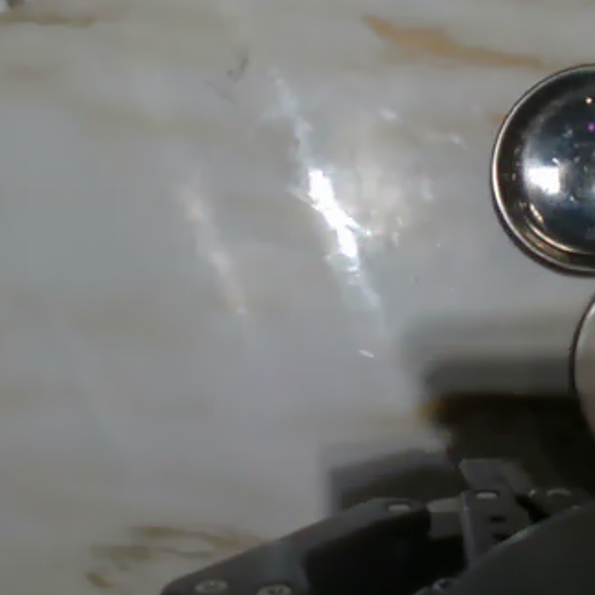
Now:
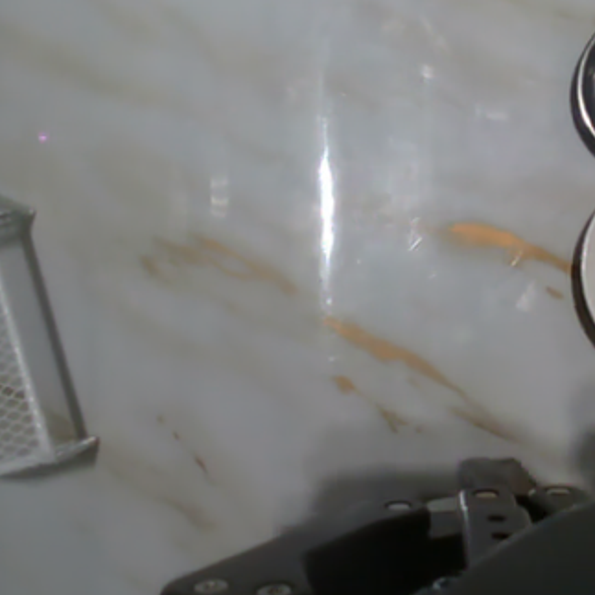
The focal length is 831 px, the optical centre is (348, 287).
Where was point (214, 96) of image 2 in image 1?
[100, 368]
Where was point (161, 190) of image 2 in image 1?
[83, 495]
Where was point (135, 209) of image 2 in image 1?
[63, 527]
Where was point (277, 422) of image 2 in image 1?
out of view
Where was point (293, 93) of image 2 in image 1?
[186, 329]
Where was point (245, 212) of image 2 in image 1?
[186, 483]
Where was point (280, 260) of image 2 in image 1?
[245, 522]
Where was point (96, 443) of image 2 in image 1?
out of view
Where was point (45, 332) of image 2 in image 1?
out of view
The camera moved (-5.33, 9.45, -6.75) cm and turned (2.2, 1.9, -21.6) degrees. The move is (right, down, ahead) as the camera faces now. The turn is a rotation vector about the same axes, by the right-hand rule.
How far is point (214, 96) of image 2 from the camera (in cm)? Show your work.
Same point in image 1: (100, 368)
Lens distortion: small
Without the rotation = (100, 368) rotated by (-2.2, -1.9, 21.6) degrees = (51, 297)
Disparity in y = 297 - 96 = 201 px
Pixels from centre = 297 - 287 = 10 px
Depth = (focal length * move down - pixels from centre * move ahead) / disparity = (831 * 9.45 - 10 * (-6.75)) / 201 = (7852.95 - (-67.5)) / 201 = 7920.45 / 201 = 39.4 cm
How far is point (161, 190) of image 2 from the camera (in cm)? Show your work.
Same point in image 1: (83, 495)
Lens distortion: small
Without the rotation = (83, 495) rotated by (-2.2, -1.9, 21.6) degrees = (-15, 411)
Disparity in y = 411 - 190 = 221 px
Pixels from centre = 411 - 287 = 124 px
Depth = (focal length * move down - pixels from centre * move ahead) / disparity = (831 * 9.45 - 124 * (-6.75)) / 221 = (7852.95 - (-837)) / 221 = 8689.95 / 221 = 39.3 cm
